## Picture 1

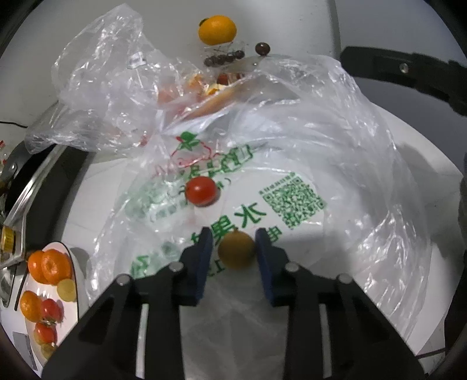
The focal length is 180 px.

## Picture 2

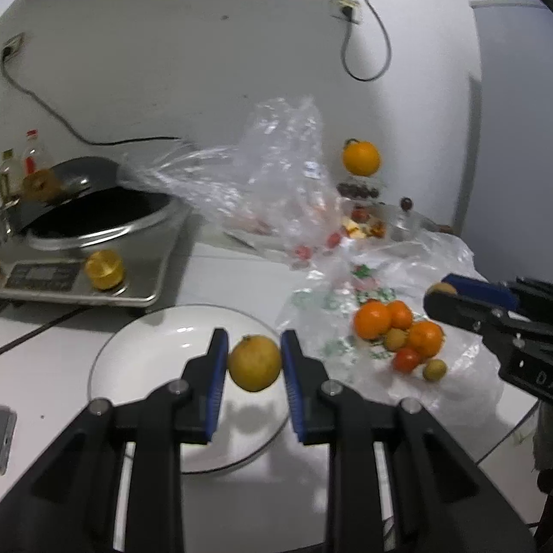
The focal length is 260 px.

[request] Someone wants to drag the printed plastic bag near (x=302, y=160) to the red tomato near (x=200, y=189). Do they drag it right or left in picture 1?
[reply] left
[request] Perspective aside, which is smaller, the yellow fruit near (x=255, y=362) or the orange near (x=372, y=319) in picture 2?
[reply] the yellow fruit
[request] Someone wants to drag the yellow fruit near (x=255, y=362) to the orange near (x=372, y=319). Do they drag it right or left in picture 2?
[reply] right
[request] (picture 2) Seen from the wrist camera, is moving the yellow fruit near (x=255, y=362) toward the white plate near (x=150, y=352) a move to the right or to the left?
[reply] left
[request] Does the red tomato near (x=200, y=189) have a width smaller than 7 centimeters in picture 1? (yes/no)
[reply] yes
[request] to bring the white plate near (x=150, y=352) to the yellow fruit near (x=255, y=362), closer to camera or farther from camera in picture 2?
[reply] closer
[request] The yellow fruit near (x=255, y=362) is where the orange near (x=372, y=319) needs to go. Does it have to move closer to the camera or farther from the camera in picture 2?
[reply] closer
